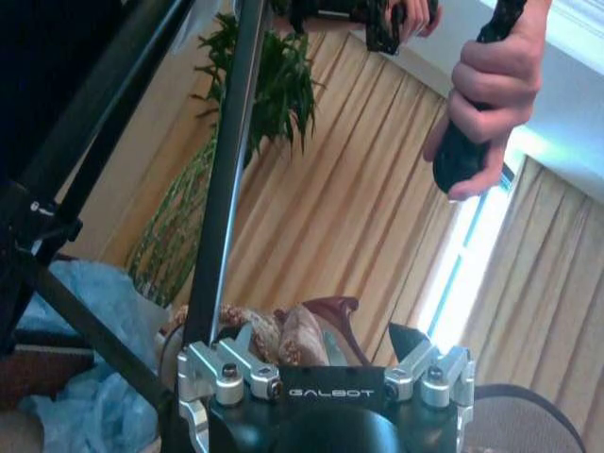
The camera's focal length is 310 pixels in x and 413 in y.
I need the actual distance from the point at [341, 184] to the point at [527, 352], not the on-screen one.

I get 5.4 feet.

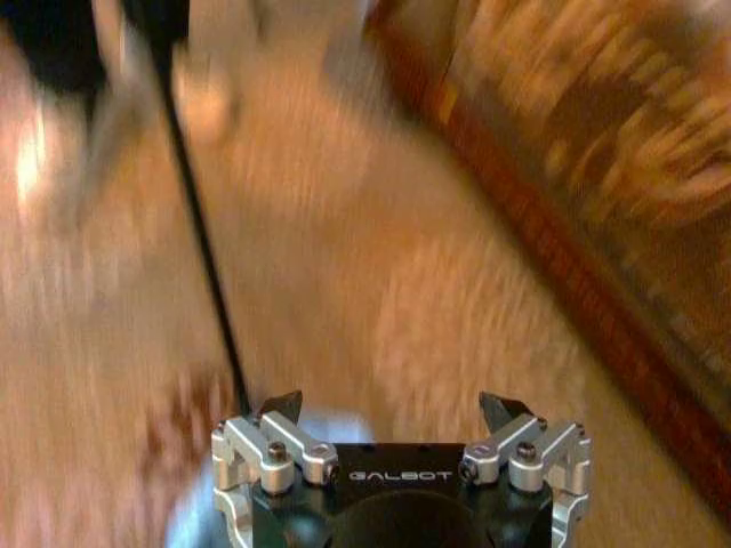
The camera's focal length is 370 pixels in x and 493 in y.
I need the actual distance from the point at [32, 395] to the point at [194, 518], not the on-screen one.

I get 1.0 feet.

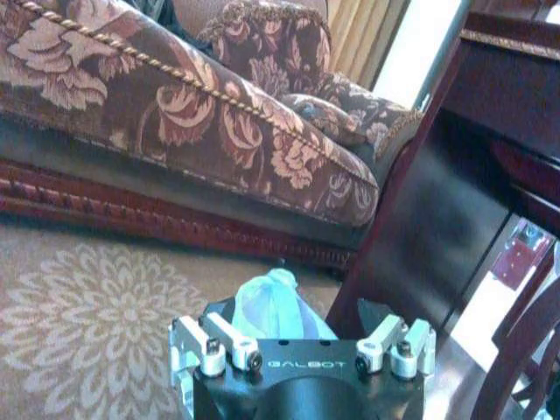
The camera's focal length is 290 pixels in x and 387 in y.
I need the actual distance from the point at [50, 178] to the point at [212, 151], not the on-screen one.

I get 1.2 feet.

